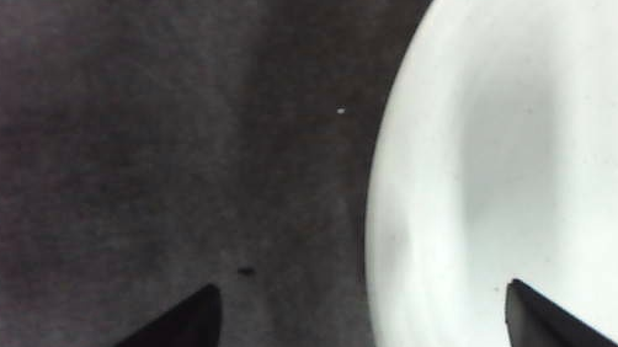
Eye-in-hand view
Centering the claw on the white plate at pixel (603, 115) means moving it 2.6 in right and 1.1 in up.
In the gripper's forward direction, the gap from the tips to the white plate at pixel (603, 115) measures 1.9 in.
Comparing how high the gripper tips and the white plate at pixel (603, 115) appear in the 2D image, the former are lower.
